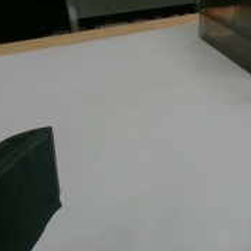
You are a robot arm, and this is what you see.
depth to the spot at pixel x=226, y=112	0.269 metres
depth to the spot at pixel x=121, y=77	0.339 metres
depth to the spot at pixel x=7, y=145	0.081 metres
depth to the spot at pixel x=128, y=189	0.211 metres
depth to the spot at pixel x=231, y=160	0.220 metres
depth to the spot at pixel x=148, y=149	0.241 metres
